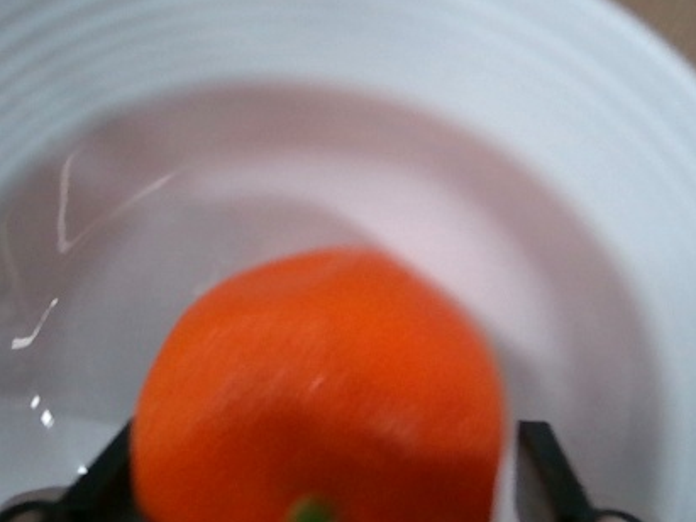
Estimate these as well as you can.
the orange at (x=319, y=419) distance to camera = 0.110 metres
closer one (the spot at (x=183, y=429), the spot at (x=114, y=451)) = the spot at (x=183, y=429)
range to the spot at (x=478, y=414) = 0.116 metres
